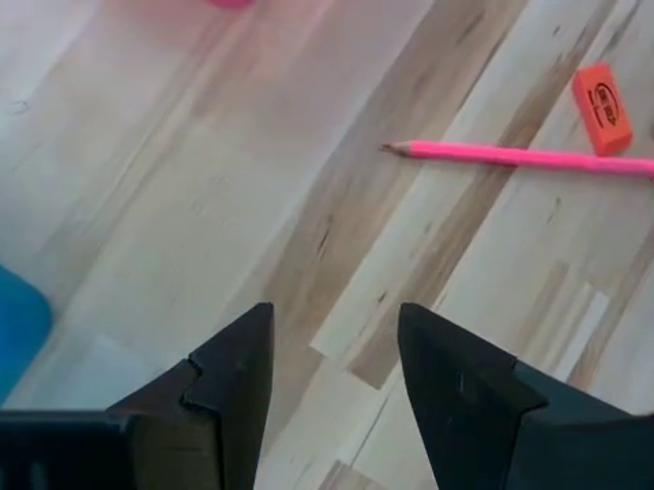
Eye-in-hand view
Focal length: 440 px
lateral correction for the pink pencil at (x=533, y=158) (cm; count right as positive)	11.5
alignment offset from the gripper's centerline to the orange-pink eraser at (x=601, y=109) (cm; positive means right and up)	[15.7, 4.5]
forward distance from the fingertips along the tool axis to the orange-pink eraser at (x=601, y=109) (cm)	16.3
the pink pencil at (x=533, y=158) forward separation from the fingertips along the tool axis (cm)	14.7
